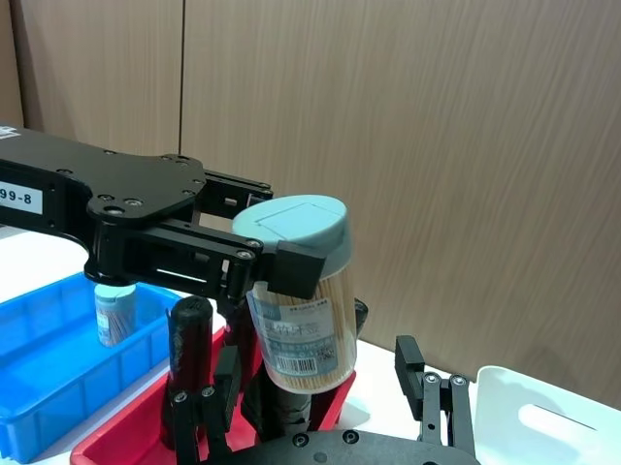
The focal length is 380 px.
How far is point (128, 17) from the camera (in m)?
0.644
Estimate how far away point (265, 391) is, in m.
0.296
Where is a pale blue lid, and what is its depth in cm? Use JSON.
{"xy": [311, 222], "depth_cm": 14.7}
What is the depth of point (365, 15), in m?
0.495
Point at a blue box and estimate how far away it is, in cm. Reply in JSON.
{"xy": [54, 401], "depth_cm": 35.9}
